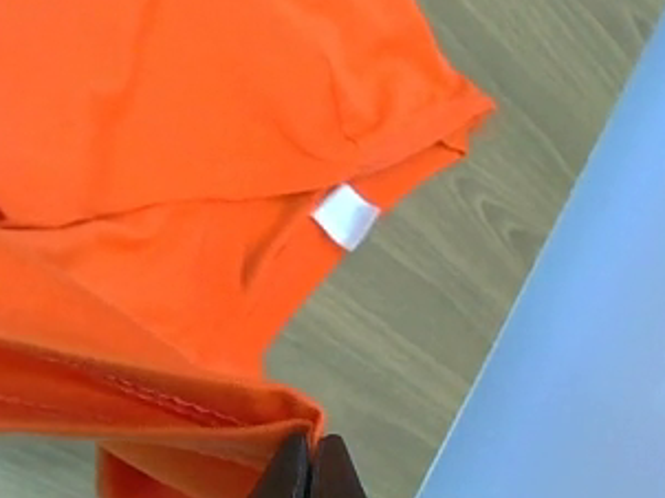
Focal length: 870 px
the small white neck tag range from camera: 42.6 centimetres.
the small white neck tag_width: 2.7 centimetres.
